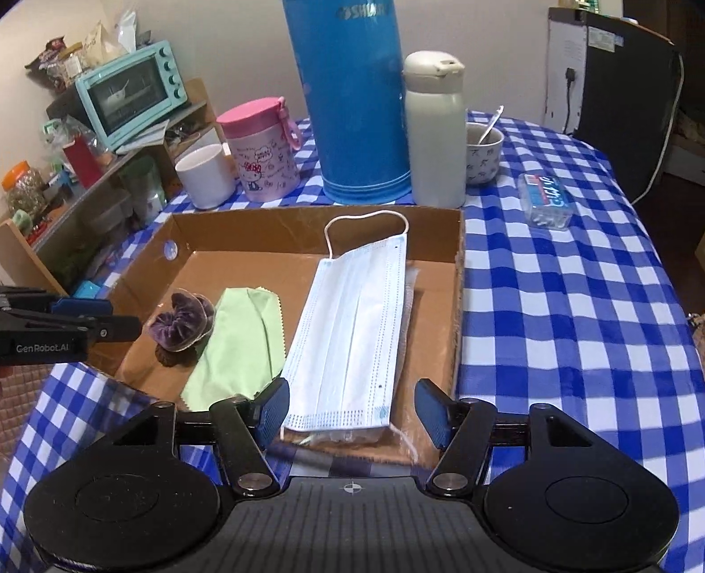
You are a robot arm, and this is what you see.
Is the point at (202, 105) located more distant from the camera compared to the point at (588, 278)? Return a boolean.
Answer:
True
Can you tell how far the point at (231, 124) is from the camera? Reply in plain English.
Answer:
Roughly 38.1 centimetres from the viewpoint.
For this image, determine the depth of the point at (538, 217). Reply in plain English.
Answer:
Approximately 34.1 centimetres.
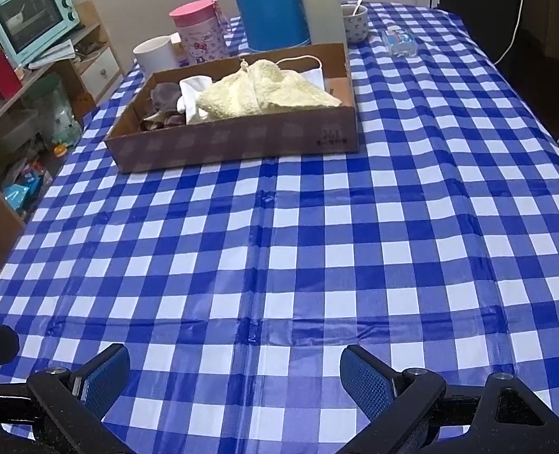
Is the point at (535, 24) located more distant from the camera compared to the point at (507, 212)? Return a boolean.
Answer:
True
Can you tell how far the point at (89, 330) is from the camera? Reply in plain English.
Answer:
Roughly 36.4 centimetres from the viewpoint.
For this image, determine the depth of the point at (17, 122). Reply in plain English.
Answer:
Approximately 112.7 centimetres.
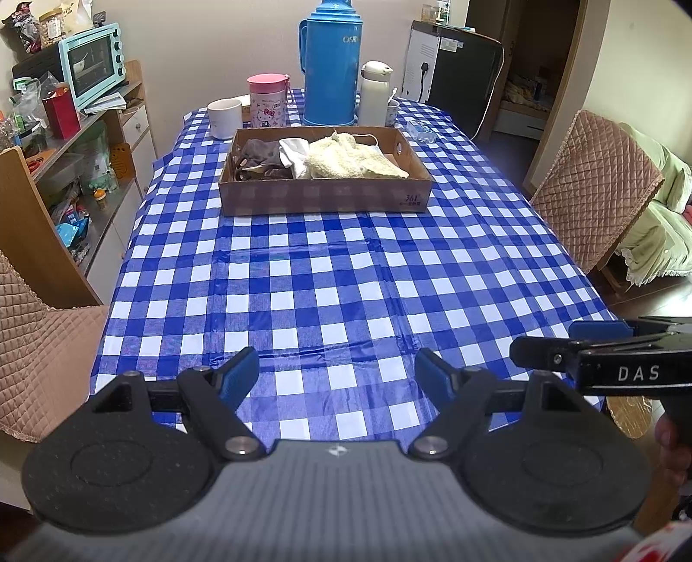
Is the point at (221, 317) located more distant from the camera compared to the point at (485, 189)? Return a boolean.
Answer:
False
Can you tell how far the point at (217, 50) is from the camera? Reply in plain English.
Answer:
Roughly 107.4 centimetres from the viewpoint.
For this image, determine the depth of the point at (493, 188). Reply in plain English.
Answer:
Approximately 63.0 centimetres.
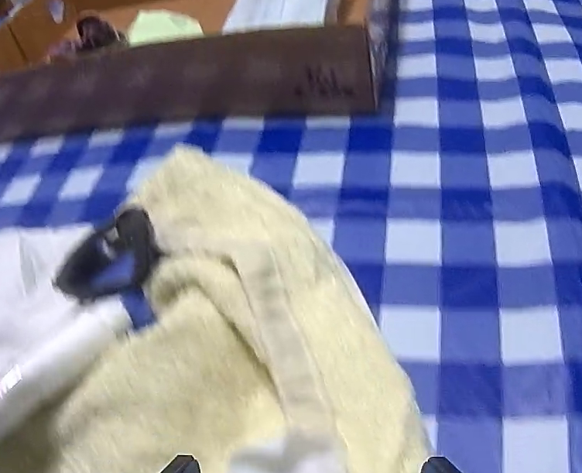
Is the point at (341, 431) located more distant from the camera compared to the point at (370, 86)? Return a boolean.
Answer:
False
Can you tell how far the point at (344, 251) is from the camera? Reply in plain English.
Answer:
Roughly 29.4 centimetres from the viewpoint.
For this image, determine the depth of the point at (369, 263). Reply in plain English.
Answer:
Approximately 28.6 centimetres.
